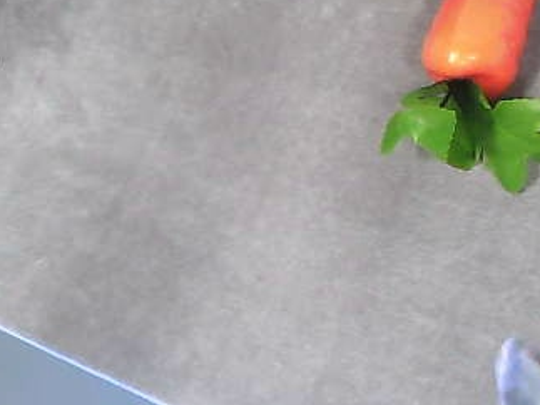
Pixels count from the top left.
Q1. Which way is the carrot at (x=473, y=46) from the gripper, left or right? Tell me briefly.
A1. To reach the carrot at (x=473, y=46), the hand has to go right.

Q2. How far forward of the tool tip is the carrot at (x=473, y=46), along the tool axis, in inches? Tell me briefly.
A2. Looking down the gripper's axis, the fingertips are behind the carrot at (x=473, y=46) by 8.1 inches.

